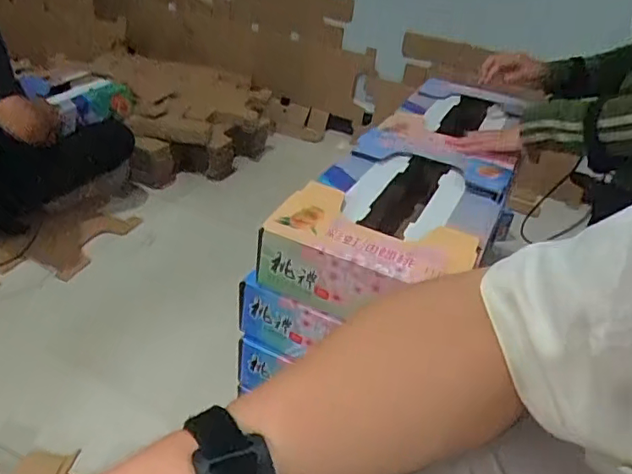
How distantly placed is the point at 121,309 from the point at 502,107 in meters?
1.154

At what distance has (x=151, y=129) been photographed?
2.023 meters

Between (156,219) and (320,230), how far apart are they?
1.157 m

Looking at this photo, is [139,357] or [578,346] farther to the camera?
[139,357]

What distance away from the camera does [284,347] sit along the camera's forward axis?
781 millimetres

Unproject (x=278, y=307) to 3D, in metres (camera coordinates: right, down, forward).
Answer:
(-0.050, 0.096, 0.751)

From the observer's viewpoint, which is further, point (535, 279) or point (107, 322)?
point (107, 322)

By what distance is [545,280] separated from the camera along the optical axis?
30.5 centimetres

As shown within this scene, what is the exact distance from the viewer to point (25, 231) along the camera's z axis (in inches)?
60.92

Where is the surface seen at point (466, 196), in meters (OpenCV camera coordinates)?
(0.247, -0.066, 0.909)

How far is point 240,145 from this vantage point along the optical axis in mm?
2400

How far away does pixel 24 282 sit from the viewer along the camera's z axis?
1383mm

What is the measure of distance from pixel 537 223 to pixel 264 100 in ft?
4.588

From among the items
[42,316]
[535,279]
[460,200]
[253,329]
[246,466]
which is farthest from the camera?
[42,316]

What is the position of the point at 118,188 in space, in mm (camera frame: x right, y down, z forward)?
(-629, -155, 1768)

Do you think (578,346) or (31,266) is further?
(31,266)

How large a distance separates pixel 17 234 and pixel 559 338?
1.573m

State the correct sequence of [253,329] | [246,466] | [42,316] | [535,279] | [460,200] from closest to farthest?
1. [246,466]
2. [535,279]
3. [253,329]
4. [460,200]
5. [42,316]

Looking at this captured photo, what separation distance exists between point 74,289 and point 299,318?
905 millimetres

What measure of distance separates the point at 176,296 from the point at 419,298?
4.178 feet

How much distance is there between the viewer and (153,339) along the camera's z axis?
1457 millimetres

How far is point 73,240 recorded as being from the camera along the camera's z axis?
1.628 meters

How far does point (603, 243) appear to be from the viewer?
0.293m
